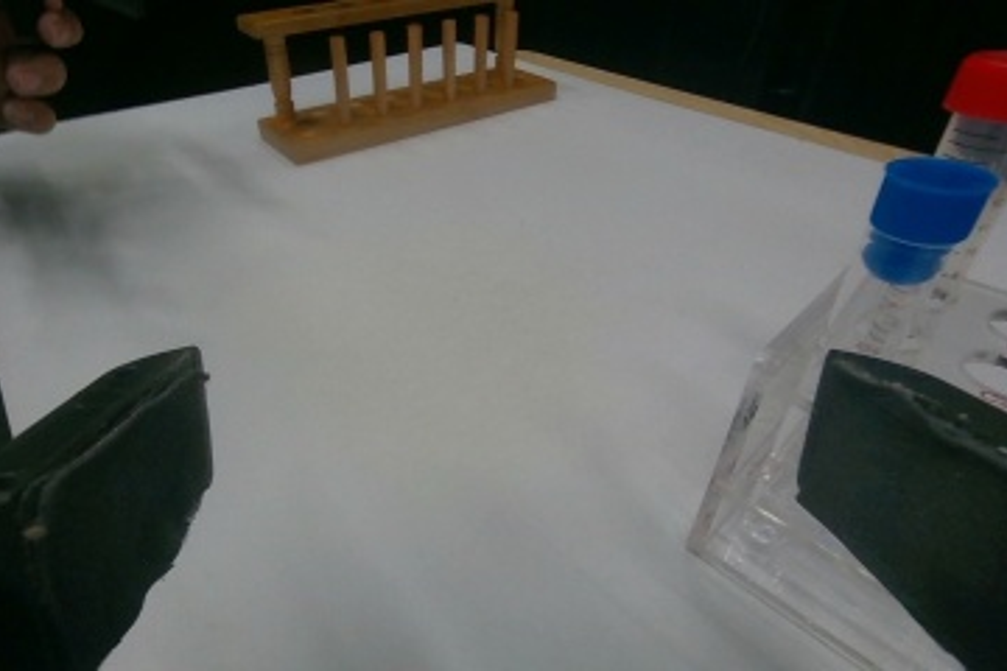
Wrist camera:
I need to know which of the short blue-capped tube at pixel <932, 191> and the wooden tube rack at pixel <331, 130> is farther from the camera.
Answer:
wooden tube rack
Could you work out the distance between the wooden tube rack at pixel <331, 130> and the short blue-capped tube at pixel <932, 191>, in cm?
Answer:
38.4
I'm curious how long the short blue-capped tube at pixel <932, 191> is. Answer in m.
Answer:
0.022
